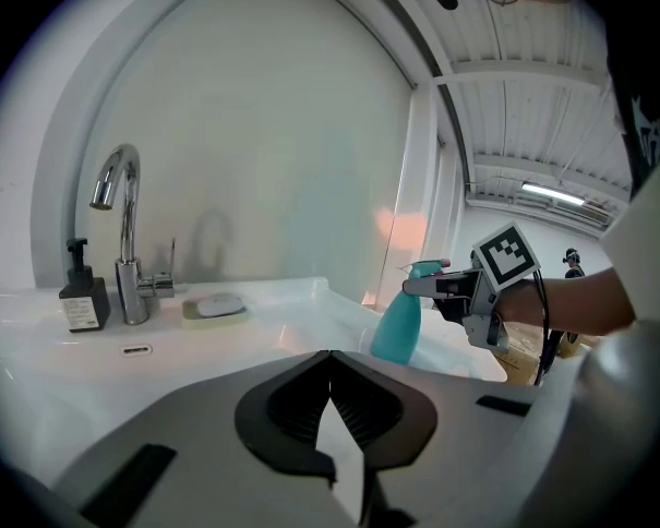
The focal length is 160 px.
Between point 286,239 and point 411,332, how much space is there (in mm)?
500

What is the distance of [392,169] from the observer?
1024 millimetres

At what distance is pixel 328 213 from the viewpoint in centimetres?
71.3

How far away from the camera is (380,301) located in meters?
1.26

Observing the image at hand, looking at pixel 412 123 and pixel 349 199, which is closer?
pixel 349 199

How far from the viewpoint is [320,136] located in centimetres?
57.6

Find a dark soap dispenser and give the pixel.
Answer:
[84, 296]

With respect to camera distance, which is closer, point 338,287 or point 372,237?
point 338,287

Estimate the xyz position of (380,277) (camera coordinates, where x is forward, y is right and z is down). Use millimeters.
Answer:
(1242, 389, 105)

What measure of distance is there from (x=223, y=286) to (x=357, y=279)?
2.584 ft

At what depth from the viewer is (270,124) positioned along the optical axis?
431mm

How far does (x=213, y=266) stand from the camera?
1.406ft

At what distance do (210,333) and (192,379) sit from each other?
91 millimetres

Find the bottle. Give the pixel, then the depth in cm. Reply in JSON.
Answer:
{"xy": [396, 323], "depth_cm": 26.7}

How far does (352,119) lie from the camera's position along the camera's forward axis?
0.67 meters

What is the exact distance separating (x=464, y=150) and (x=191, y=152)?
319.8 cm

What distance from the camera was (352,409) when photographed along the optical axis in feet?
0.25

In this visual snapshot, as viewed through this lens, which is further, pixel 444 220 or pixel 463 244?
pixel 463 244

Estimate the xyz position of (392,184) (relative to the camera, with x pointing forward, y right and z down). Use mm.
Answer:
(1063, 439, -560)
